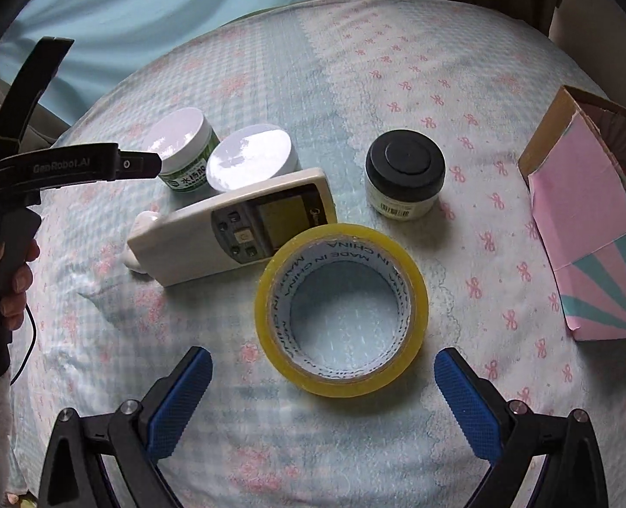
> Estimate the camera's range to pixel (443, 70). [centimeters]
23.1 centimeters
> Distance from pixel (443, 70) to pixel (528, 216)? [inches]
8.0 inches
